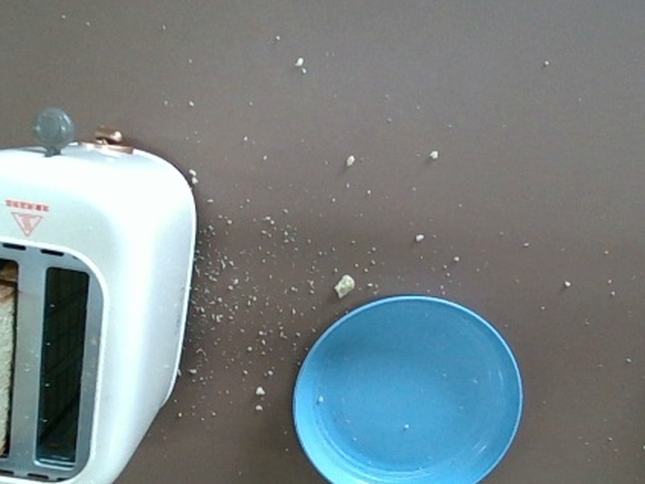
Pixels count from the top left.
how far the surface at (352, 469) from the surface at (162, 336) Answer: 228 millimetres
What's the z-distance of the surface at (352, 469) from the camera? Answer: 524 millimetres
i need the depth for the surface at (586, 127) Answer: 491 millimetres
